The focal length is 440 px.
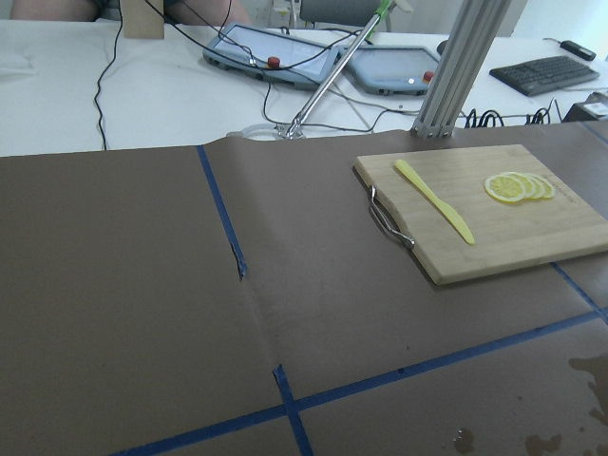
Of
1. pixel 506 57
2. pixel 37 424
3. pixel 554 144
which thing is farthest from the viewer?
pixel 506 57

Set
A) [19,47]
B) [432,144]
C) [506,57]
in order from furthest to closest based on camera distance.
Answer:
[506,57], [19,47], [432,144]

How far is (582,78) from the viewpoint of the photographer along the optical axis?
53.86 inches

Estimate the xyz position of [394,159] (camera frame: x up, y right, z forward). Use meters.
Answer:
(0.106, 0.134, 0.656)

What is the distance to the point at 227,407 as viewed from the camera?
372 millimetres

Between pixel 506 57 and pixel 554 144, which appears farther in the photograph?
pixel 506 57

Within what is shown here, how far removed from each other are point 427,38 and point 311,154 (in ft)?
3.206

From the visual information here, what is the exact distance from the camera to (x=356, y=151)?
0.683 metres

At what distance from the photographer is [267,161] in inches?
24.73

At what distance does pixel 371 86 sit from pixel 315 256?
673 mm

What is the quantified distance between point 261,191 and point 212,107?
1.318ft

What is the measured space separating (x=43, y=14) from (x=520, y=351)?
125.0 cm

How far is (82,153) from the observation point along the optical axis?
57.0 centimetres

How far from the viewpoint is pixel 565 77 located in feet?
4.414

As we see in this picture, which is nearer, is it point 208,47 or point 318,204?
point 318,204

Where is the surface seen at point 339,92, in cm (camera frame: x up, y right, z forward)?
(32.6, 8.3, 104.4)

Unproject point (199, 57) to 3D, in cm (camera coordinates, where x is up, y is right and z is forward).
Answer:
(41.1, -24.8, 105.0)

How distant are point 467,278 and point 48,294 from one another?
0.447m

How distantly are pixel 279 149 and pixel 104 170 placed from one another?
24.1 centimetres

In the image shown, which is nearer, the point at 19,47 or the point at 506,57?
the point at 19,47

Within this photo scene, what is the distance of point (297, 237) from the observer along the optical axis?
0.532 meters

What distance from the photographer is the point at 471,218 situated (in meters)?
0.590

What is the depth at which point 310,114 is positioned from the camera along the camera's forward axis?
95.1 centimetres
